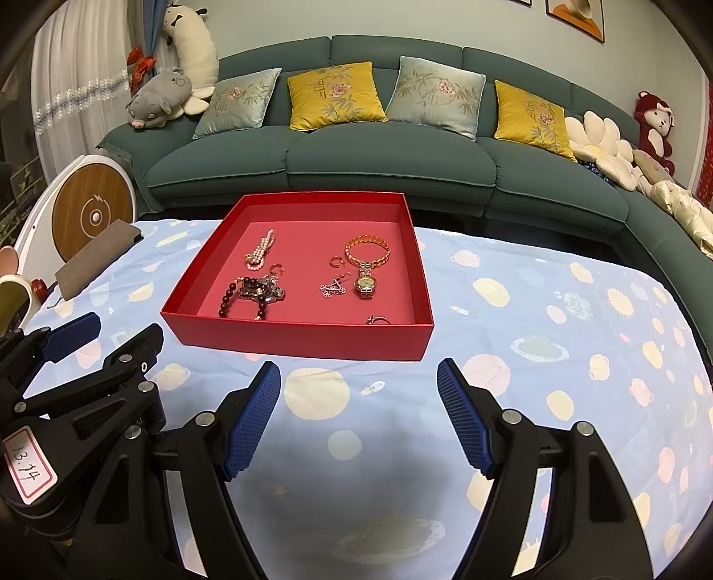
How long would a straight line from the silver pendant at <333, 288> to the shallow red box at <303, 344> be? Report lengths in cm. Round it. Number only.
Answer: 9
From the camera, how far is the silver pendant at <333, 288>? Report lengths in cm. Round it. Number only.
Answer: 30
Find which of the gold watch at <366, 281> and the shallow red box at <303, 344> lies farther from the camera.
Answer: gold watch
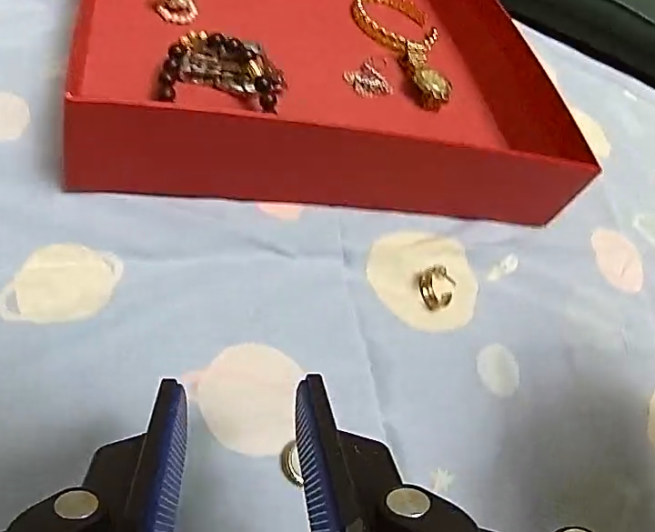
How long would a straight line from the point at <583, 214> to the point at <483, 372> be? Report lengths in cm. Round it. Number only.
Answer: 15
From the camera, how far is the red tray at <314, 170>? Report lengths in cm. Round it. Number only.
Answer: 22
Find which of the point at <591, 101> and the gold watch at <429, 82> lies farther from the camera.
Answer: point at <591, 101>
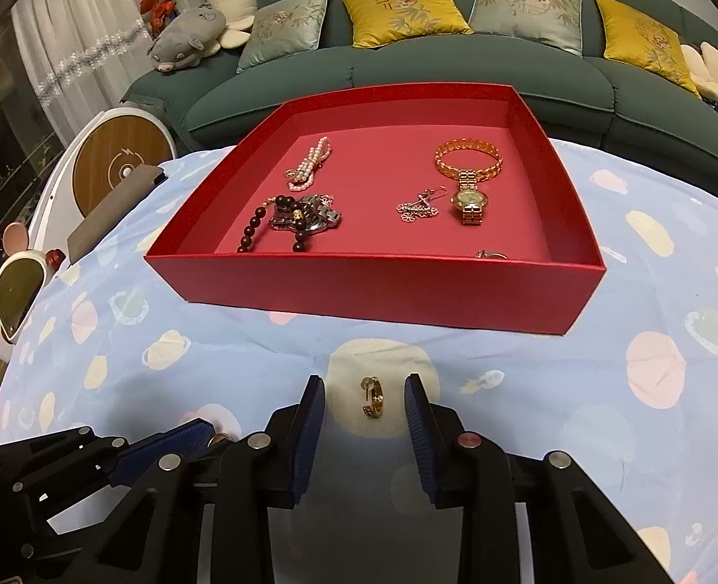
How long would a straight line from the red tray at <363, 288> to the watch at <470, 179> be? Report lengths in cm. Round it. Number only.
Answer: 12
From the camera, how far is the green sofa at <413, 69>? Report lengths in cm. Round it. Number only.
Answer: 62
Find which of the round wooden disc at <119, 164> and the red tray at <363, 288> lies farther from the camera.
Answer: round wooden disc
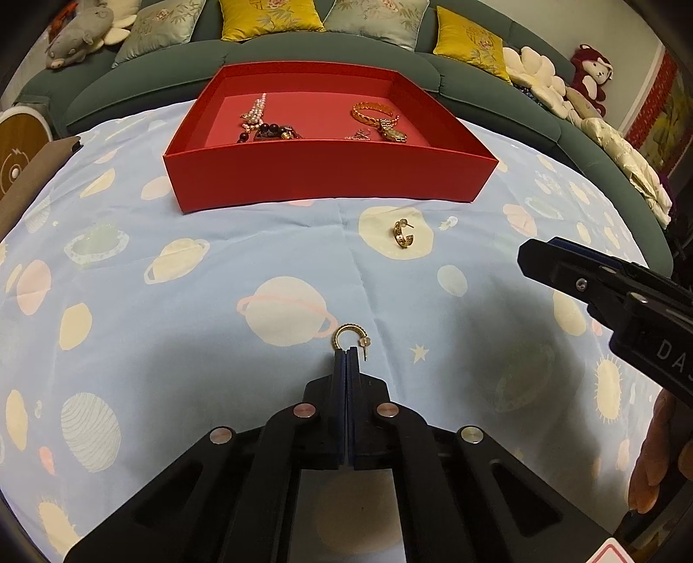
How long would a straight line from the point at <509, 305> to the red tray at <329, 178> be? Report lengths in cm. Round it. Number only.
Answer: 15
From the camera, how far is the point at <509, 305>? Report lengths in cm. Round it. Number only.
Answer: 17
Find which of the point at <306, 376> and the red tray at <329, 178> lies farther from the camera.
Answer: red tray at <329, 178>
